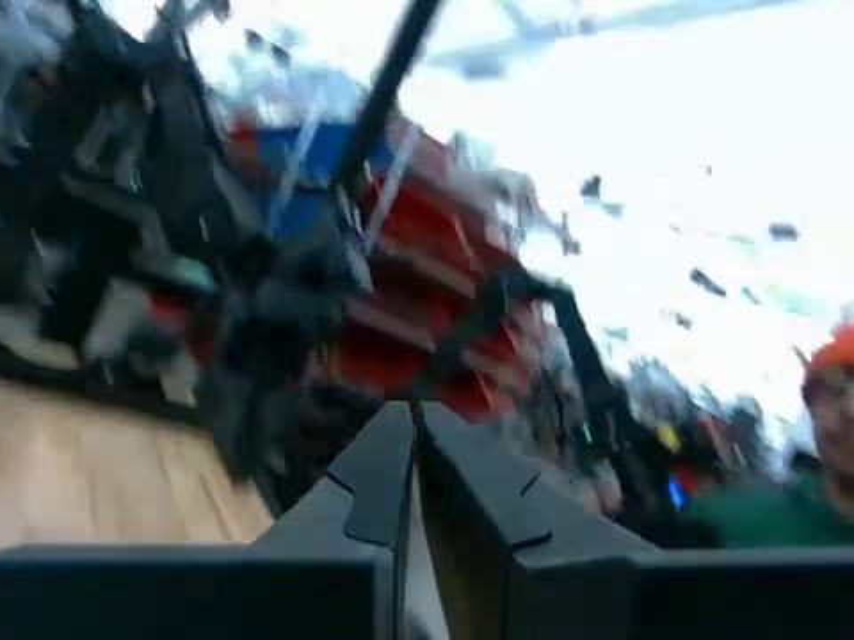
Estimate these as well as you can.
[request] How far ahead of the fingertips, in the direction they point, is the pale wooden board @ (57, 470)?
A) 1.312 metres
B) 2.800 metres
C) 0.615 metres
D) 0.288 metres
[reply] D)
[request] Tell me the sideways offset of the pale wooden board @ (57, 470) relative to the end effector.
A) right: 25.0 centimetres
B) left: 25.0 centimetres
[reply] B)
